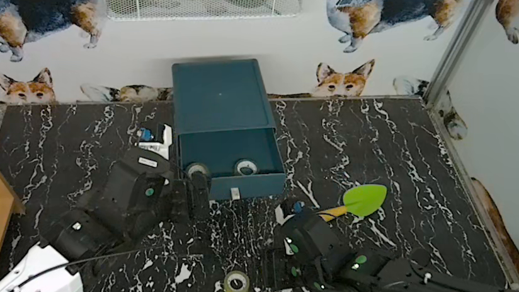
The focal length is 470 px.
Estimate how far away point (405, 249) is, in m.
0.971
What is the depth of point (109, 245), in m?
0.523
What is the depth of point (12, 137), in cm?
117.9
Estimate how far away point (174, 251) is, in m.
0.971
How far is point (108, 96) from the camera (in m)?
1.268
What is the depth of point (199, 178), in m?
0.675
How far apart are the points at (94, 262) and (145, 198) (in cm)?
9.4
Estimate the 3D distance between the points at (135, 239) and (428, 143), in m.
0.878
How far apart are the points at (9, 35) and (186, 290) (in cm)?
71.1
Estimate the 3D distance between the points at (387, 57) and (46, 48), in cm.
84.4
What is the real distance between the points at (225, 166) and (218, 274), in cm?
22.2
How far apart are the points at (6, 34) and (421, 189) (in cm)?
102.5
